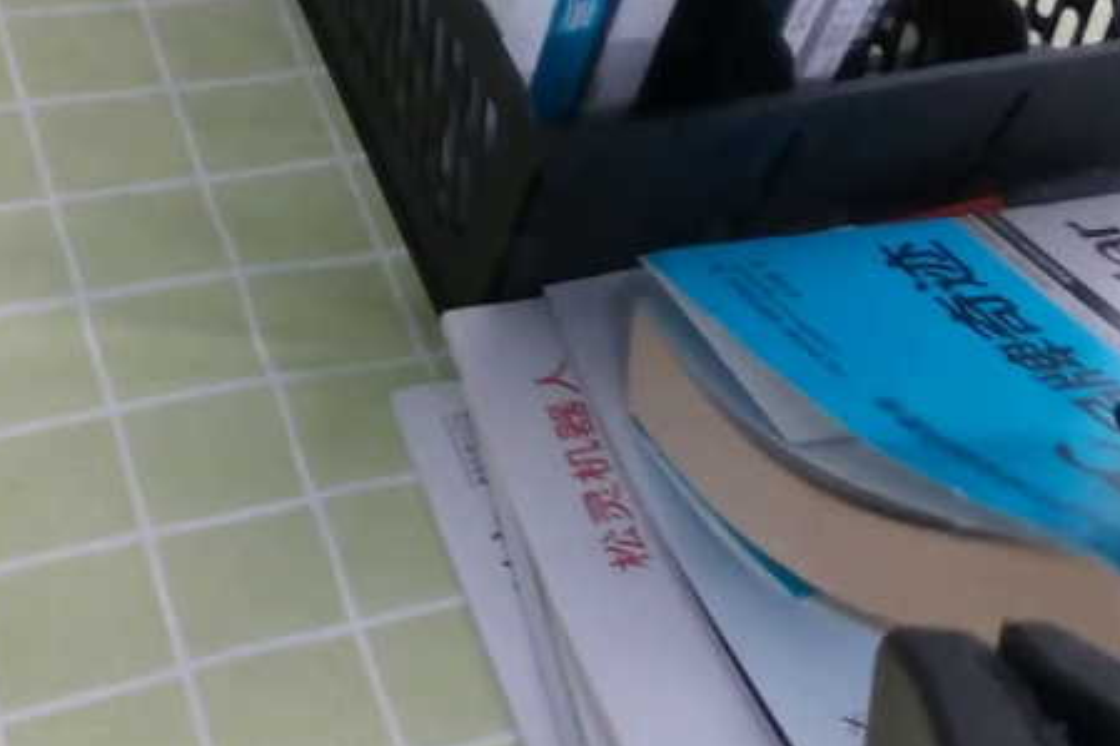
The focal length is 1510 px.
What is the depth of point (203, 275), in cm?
47.5
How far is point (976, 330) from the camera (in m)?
0.410
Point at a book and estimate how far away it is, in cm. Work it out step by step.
Location: (961, 348)
Edge pixels: (653, 438), (1117, 428)
Apparent size = √((1117 - 653)² + (438 - 428)²) = 464 px
Physical size ≈ 11.4 cm
Depth = focal length × physical size / apparent size = 1510 × 11.4 / 464 = 37.1 cm
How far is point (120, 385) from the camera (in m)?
0.447
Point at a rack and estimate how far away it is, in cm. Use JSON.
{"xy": [994, 86], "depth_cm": 44.8}
